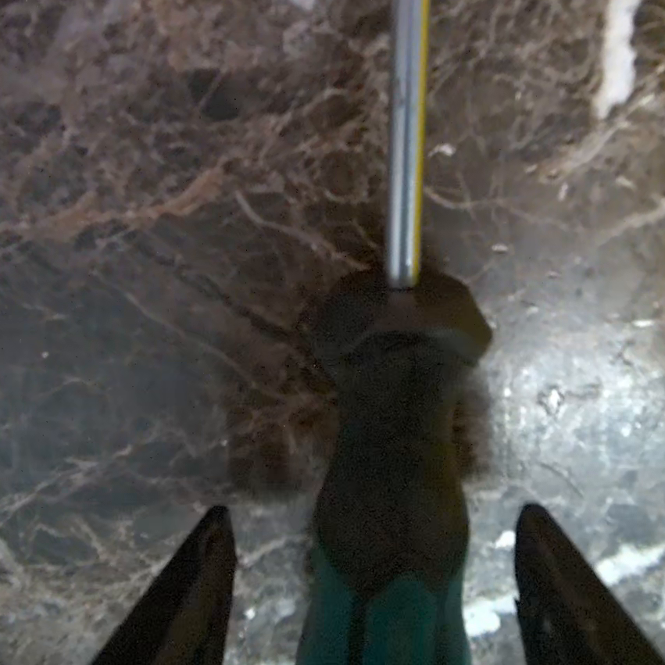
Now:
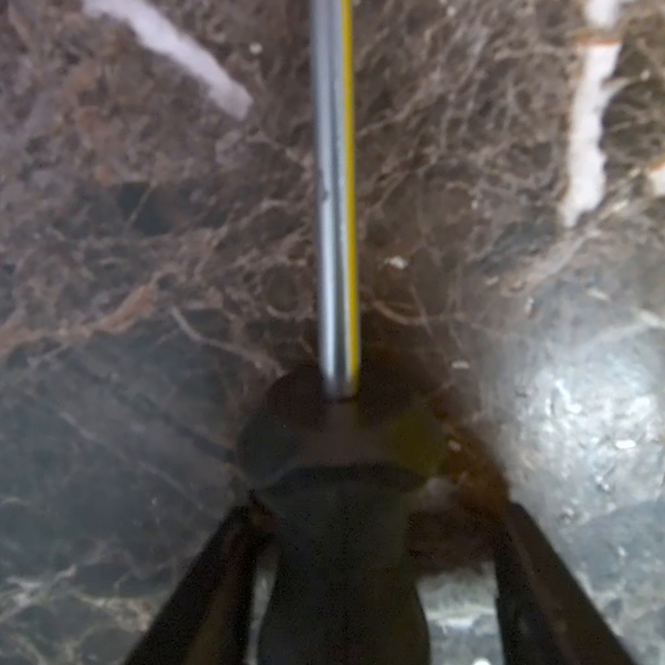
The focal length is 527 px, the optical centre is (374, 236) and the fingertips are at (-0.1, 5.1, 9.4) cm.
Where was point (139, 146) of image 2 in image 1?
[211, 34]
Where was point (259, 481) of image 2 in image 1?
[330, 352]
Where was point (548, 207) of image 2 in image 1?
[583, 100]
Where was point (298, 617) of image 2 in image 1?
[361, 479]
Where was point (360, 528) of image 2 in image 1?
[422, 395]
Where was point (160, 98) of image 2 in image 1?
out of view
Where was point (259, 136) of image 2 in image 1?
[324, 27]
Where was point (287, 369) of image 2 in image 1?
[342, 251]
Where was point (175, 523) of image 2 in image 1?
[230, 401]
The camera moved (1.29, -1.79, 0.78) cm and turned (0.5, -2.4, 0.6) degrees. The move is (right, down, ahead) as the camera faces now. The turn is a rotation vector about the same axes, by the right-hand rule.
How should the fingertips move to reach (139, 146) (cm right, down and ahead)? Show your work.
Match in image 1: (211, 34)
Lens distortion: small
Corrected for the turn = (211, 34) rotated by (-0.5, 2.4, -0.6) degrees = (233, 43)
Disparity in y = 43 - 146 = -103 px
Pixels from centre = 43 - 236 = -193 px
Depth = (focal length * move down - pixels from centre * move ahead) / disparity = (527 * (-1.79) - (-193) * 0.78) / (-103) = (-943.33 - (-150.54)) / (-103) = -792.79 / (-103) = 7.7 cm
Right of the camera = (x - centre x) * depth / focal length = (139 - 374) * 7.7 / 527 = -3.4 cm
Down from the camera = (y - centre y) * depth / focal length = (146 - 236) * 7.7 / 527 = -1.3 cm
Offset = (right, down, depth) - fingertips = (-3.4, -1.3, 7.7) - (-0.1, 5.1, 9.4) = (-3.3, -6.4, -1.7) cm
Is that point where the fingertips would close? no
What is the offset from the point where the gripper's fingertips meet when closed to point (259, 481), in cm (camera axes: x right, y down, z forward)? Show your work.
Match in image 1: (330, 352)
Lens distortion: small
Corrected for the turn = (330, 352) rotated by (-0.5, 2.4, -0.6) degrees = (353, 357)
Disparity in y = 357 - 481 = -124 px
Pixels from centre = 357 - 236 = 121 px
Depth = (focal length * move down - pixels from centre * move ahead) / disparity = (527 * (-1.79) - 121 * 0.78) / (-124) = (-943.33 - 94.38) / (-124) = -1037.71 / (-124) = 8.4 cm
Right of the camera: about -1.8 cm
Down from the camera: about 3.7 cm
Offset = (right, down, depth) - fingertips = (-1.8, 3.7, 8.4) - (-0.1, 5.1, 9.4) = (-1.7, -1.4, -1.0) cm
Is that point where the fingertips would close? maybe
